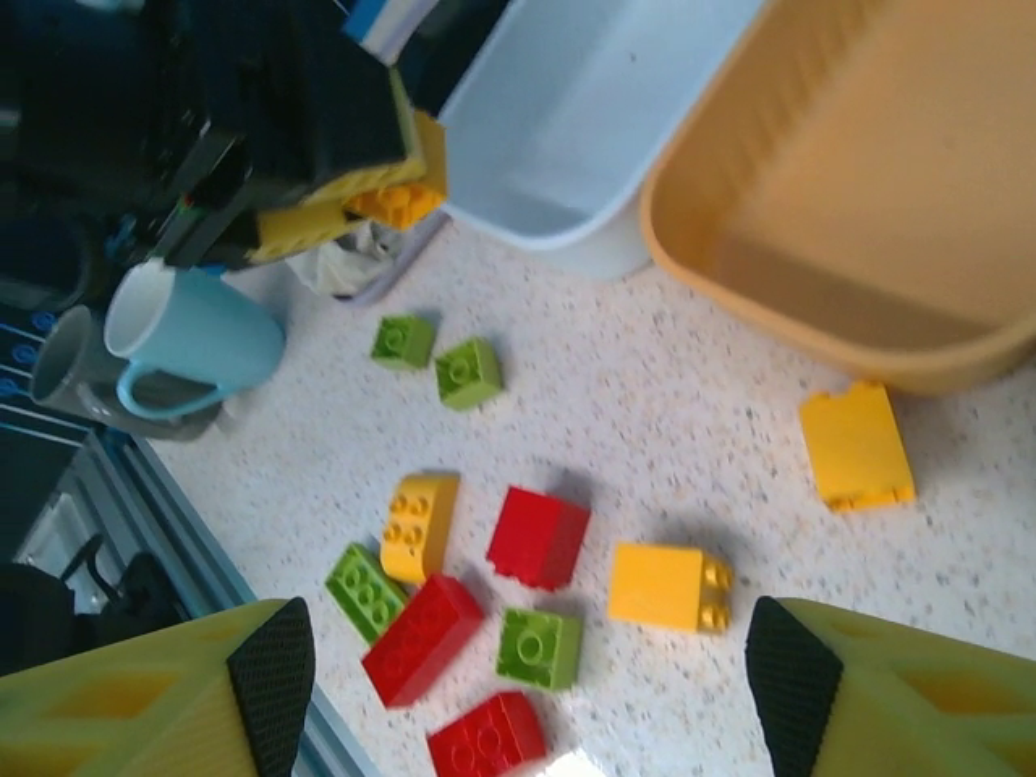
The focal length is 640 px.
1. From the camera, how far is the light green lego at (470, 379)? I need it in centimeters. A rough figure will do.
36 cm
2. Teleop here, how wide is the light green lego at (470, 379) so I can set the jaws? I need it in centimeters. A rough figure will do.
4 cm
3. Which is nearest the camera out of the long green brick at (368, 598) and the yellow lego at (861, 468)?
The yellow lego
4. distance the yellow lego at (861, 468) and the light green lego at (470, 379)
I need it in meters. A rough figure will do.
0.21 m
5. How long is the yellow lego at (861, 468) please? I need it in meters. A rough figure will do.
0.04 m
